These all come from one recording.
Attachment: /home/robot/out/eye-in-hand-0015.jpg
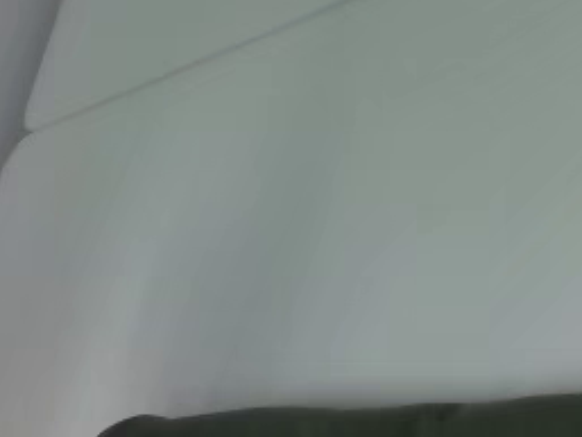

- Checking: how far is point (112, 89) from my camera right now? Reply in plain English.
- Point (112, 89) sits about 92.2 cm away.
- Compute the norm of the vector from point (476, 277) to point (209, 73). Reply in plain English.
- 32.3 cm or so.
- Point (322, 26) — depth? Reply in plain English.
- Depth: 69.7 cm.
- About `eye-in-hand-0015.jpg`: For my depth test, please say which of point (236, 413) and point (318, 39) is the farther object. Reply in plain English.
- Point (318, 39), I'd say.
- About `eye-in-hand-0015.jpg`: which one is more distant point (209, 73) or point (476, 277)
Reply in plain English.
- Point (209, 73), by depth.
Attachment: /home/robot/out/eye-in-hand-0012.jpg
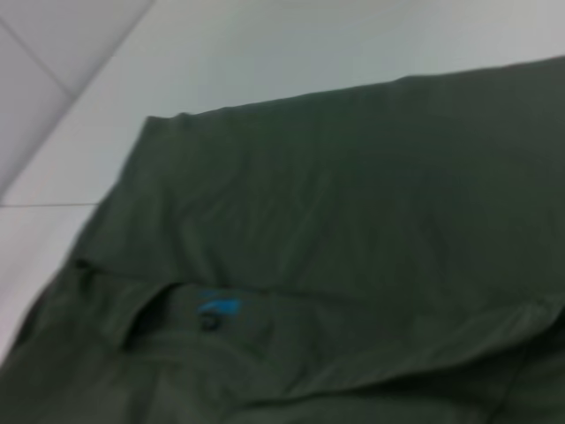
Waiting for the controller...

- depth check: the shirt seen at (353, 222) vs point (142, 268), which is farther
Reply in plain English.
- Point (142, 268), I'd say.
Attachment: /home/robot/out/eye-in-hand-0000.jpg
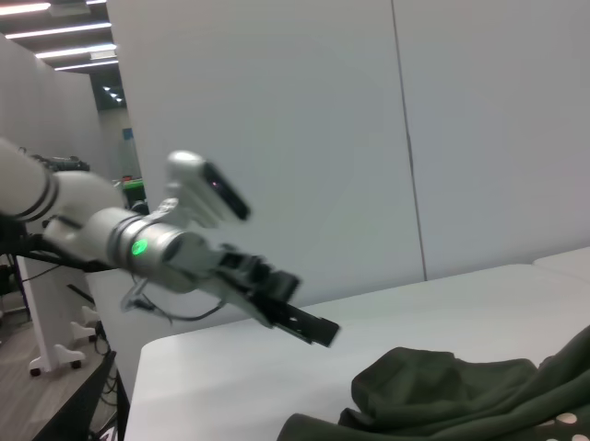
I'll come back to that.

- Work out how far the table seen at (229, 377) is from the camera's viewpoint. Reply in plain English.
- The table seen at (229, 377) sits about 63.8 cm away.
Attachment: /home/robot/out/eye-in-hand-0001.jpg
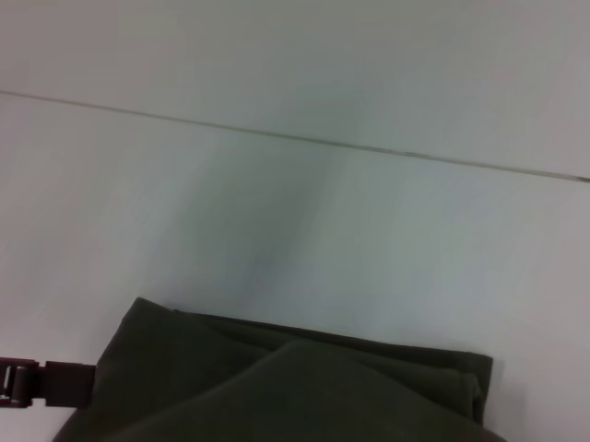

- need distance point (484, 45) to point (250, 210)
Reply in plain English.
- Just about 22.6 cm.
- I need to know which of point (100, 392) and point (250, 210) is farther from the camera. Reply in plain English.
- The more distant is point (250, 210).
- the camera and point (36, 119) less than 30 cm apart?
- No
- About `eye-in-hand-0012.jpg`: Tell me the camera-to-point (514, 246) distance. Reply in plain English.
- Depth: 34.3 cm.
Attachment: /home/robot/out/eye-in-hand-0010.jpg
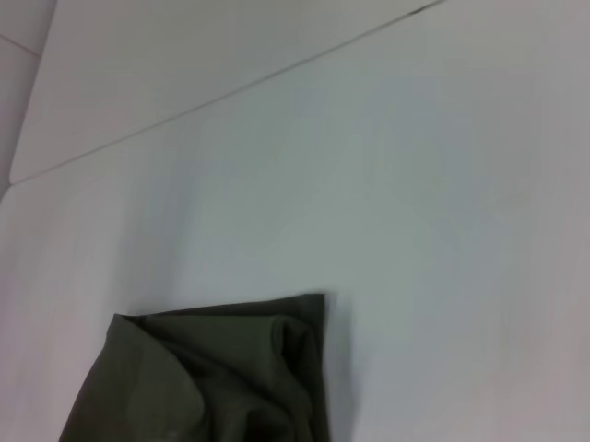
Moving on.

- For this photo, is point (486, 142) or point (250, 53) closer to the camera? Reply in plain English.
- Pretty sure it's point (486, 142).
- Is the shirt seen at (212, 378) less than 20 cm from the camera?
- No
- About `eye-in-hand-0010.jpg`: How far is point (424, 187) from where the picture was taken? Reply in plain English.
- It's 33.8 cm away.
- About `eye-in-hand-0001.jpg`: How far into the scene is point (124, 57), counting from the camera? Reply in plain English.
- Close to 57.3 cm.
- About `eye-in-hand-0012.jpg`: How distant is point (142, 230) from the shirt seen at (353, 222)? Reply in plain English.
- Approximately 25.0 cm.
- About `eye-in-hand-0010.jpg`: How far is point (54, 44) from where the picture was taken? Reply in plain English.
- Somewhere near 92.8 cm.
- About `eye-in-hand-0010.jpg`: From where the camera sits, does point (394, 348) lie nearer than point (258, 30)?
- Yes
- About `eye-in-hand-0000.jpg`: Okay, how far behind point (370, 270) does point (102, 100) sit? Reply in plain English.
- 408.2 cm, approximately.
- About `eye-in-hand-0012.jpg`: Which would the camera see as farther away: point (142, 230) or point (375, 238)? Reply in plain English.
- Point (142, 230) is deeper.
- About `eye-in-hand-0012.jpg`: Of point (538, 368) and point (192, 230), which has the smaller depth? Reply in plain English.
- Point (538, 368) is the nearer one.
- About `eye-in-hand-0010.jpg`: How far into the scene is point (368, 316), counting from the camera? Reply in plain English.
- That's 33.3 cm.
